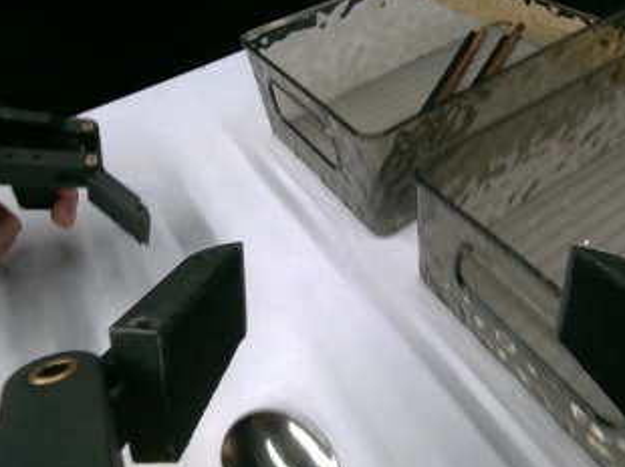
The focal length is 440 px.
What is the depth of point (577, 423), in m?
0.173
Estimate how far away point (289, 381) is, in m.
0.216
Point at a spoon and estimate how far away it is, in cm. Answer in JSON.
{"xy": [275, 445], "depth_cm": 18.5}
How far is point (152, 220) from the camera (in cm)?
30.3
